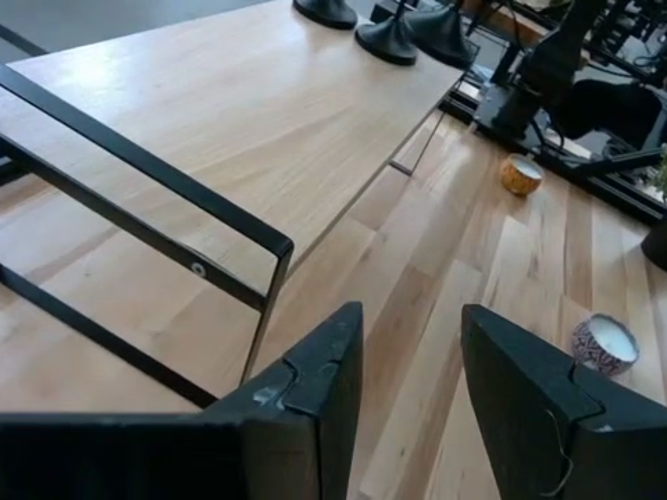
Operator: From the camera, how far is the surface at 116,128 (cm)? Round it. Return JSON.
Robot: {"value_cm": 25}
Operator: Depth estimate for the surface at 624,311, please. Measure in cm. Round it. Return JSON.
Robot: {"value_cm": 54}
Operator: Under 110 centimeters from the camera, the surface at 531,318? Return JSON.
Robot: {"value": true}
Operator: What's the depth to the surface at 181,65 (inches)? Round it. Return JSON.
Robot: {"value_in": 13}
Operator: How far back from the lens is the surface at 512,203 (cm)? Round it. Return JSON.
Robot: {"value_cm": 64}
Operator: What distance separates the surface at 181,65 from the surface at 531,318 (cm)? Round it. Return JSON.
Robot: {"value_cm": 41}
